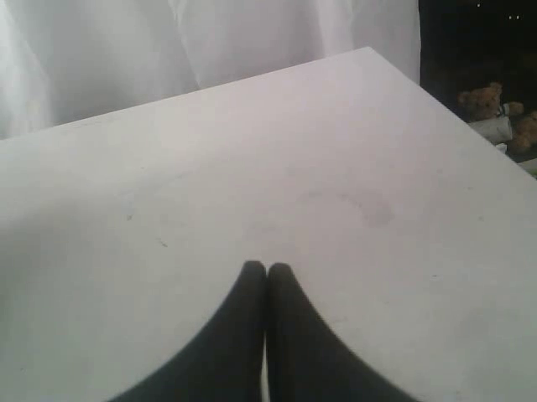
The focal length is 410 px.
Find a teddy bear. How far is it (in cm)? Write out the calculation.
Pixel: (482, 105)
Endpoints: (488, 86), (492, 118)
Size in the image = sqrt((492 - 488)^2 + (118 - 86)^2) = 32 px
True size ≈ 11.3 cm
Distance = focal length * true size / size in the image = 410 * 11.3 / 32 = 144.8 cm
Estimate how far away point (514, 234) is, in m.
0.325
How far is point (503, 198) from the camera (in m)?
0.358
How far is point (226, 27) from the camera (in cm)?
71.9
